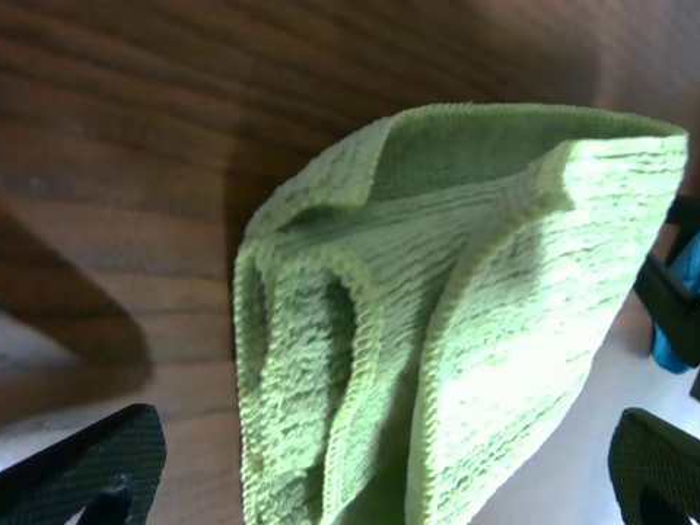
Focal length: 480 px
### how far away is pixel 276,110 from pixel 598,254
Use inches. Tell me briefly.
Around 4 inches.

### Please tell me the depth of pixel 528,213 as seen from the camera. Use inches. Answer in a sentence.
It's 4 inches away.

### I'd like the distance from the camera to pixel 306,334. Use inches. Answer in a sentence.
It's 4 inches away.

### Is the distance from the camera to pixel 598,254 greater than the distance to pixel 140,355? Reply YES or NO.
YES

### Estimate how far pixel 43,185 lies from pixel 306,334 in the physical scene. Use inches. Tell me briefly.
About 2 inches apart.

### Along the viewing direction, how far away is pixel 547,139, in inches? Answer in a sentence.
That's 6 inches.

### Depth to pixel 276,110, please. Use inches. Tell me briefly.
4 inches.

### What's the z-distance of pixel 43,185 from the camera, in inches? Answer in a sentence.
I'd estimate 3 inches.

